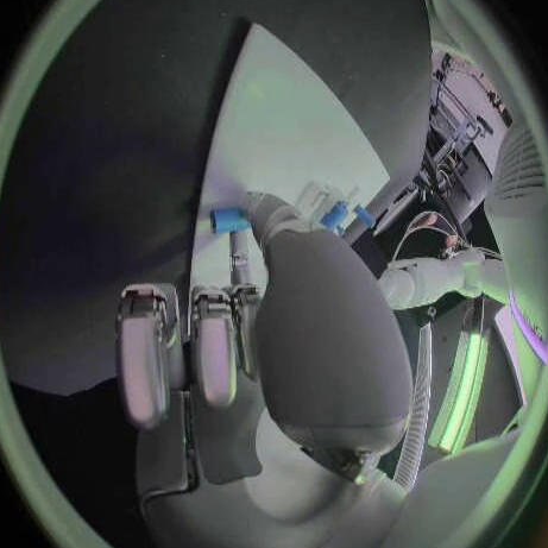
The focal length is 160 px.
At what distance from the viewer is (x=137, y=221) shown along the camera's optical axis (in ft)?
0.25

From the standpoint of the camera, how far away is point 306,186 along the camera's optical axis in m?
0.15

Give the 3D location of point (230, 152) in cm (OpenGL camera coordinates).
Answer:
(-2.6, 5.8, -8.3)

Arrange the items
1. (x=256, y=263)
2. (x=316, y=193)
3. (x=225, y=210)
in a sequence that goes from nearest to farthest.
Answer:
(x=225, y=210) < (x=316, y=193) < (x=256, y=263)

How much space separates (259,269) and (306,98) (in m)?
0.19

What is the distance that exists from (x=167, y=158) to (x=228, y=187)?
0.150ft

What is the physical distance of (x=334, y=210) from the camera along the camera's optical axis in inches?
7.08

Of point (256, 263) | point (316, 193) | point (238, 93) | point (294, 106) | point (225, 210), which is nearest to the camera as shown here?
point (238, 93)

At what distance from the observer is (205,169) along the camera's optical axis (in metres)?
0.08

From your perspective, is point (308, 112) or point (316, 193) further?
point (316, 193)

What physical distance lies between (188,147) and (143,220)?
4.7 cm

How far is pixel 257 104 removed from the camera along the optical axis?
68 millimetres

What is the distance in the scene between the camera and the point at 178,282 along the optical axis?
6.12 inches

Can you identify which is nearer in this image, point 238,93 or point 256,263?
point 238,93

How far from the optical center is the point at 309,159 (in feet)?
0.41

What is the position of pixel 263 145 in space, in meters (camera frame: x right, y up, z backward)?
(-0.007, 0.067, -0.092)

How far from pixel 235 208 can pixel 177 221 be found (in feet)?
0.15

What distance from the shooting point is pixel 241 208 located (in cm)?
12.3

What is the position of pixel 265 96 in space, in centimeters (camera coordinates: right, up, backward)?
(-0.4, 7.7, -6.6)

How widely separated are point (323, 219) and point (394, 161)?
0.689 ft

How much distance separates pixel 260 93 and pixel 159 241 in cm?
10.4

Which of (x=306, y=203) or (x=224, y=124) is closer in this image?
(x=224, y=124)

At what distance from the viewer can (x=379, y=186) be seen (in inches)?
11.36
